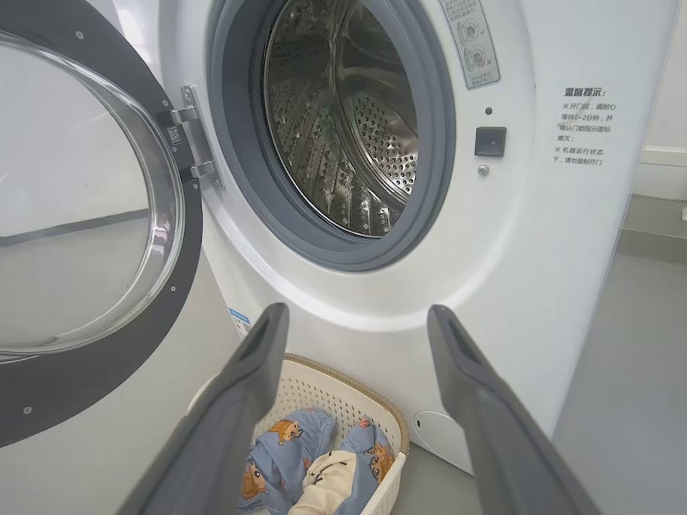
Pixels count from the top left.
Need depth of the drum from the camera. Use meters. Tell me briefly.
=> About 0.766 m from the camera.
how far is it pixel (505, 39) to pixel (556, 216)
Use meters. Answer in a sentence.
=> It comes to 0.126 m.
Depth of pixel (595, 413) from the viewer in meters? Answer in a sentence.
=> Pixel (595, 413) sits about 0.544 m away.
Camera distance of the basket seen at (319, 373) in meters? Answer in a sentence.
=> I'd say 0.537 m.
